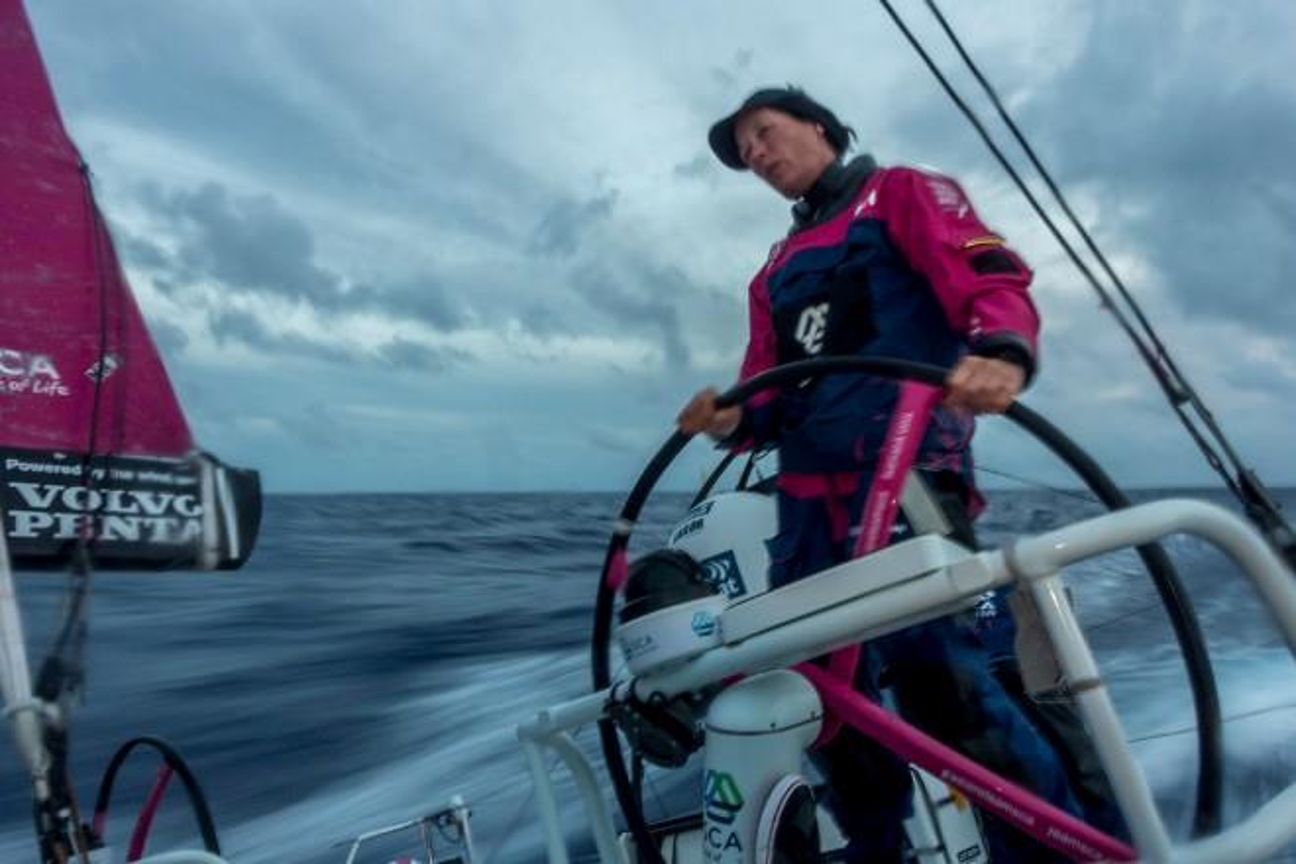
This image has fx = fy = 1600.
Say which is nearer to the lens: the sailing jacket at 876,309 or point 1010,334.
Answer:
Point 1010,334
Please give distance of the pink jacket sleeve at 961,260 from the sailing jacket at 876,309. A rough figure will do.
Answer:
~0.3 metres
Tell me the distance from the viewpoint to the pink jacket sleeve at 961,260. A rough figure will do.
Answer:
~3.3 metres
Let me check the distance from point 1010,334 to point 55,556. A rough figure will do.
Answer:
~1.9 metres
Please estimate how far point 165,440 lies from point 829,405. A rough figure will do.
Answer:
~1.5 metres
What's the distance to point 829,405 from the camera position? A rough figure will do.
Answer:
~3.5 metres
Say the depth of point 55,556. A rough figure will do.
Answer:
~3.2 metres
